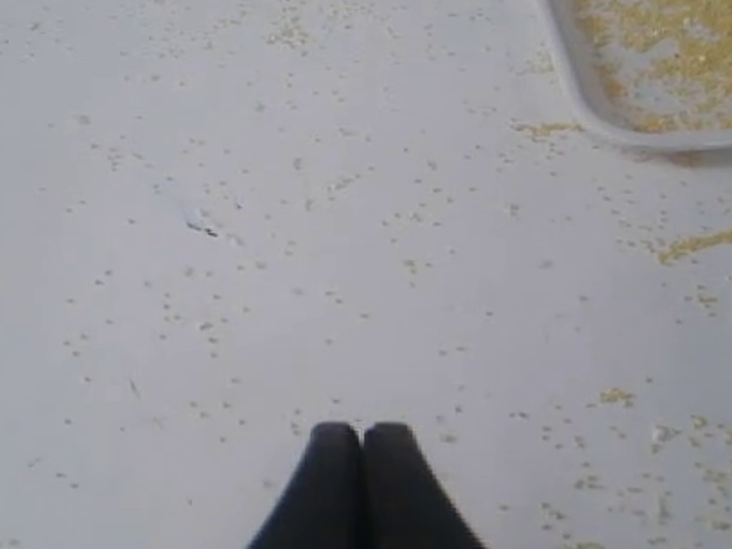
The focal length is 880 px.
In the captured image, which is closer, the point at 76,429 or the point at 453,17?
the point at 76,429

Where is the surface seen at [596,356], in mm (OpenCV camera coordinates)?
(72, 25, 278)

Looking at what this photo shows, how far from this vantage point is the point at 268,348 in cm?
28.4

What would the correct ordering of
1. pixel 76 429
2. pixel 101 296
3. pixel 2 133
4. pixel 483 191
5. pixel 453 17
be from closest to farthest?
pixel 76 429 → pixel 101 296 → pixel 483 191 → pixel 2 133 → pixel 453 17

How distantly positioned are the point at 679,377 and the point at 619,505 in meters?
0.049

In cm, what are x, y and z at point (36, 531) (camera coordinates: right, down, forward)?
(-9.1, 7.1, 24.5)

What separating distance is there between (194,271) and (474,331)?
3.89 inches

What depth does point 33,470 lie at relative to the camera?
0.258 meters

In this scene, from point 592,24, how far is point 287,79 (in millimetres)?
137

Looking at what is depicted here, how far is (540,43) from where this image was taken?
39.0 cm

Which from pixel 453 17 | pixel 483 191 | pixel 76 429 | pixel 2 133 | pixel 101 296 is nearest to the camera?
pixel 76 429

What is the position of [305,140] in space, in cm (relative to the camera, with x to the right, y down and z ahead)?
(-2.4, -5.4, 35.2)

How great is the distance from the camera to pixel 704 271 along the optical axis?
0.982 feet

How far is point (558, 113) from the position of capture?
1.174 ft

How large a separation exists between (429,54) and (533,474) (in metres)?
0.206

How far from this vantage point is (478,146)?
1.135 ft

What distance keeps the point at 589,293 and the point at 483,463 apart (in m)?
0.075

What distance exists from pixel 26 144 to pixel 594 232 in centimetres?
22.5

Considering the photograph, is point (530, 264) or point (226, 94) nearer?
point (530, 264)

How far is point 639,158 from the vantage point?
337 millimetres

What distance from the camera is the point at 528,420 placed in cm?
26.4

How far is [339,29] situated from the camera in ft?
1.323
